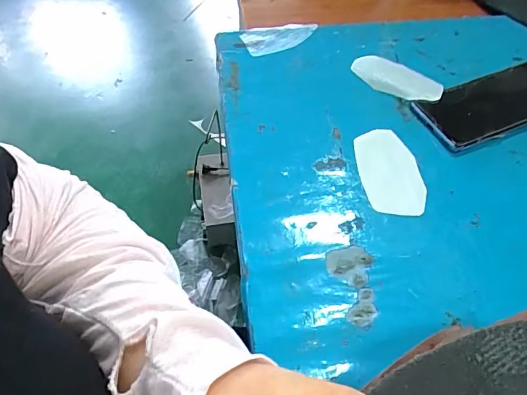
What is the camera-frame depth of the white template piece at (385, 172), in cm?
39.2
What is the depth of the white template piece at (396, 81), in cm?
46.6
